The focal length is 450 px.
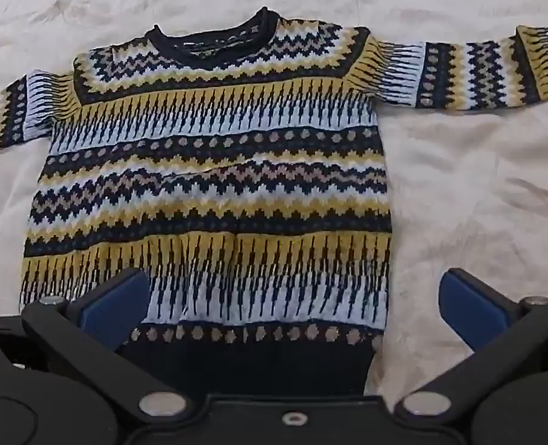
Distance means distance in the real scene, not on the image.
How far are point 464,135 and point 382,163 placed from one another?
0.10 metres

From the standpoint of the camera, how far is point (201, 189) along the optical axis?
409 millimetres

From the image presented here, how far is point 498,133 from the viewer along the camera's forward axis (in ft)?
1.33

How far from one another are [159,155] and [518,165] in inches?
14.06

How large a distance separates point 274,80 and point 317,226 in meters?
0.21

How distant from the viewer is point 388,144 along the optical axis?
1.395ft

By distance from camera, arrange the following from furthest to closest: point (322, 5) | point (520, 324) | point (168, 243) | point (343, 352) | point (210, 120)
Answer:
1. point (322, 5)
2. point (210, 120)
3. point (168, 243)
4. point (343, 352)
5. point (520, 324)

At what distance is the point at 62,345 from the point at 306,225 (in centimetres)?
30.9

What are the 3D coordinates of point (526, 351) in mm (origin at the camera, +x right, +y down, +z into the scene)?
(45, 24, 69)

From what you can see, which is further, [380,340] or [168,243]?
[168,243]

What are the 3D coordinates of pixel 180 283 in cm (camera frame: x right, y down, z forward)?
(-7.5, 5.0, 35.5)

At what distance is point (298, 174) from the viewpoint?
0.40 metres

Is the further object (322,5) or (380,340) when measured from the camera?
(322,5)

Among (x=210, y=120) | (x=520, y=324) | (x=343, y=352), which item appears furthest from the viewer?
(x=210, y=120)

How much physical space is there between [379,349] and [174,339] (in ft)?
0.50

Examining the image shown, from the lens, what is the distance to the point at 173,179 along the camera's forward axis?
0.42 meters

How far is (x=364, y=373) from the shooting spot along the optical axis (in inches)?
11.63

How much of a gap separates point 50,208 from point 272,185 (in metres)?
0.23

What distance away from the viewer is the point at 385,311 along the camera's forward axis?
1.045 ft

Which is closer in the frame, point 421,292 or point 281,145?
point 421,292

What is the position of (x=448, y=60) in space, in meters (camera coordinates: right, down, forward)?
(0.210, -0.192, 0.482)

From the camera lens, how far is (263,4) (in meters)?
0.62

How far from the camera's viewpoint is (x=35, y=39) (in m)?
0.67
